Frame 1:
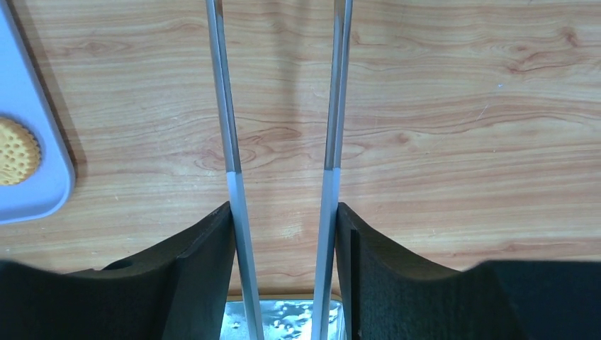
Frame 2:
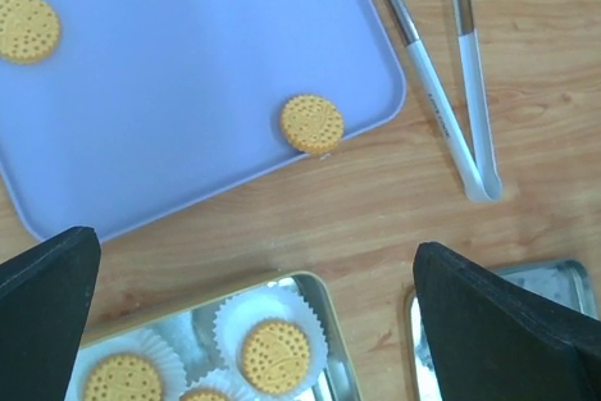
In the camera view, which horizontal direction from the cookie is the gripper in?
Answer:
right
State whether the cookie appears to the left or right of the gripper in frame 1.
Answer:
left
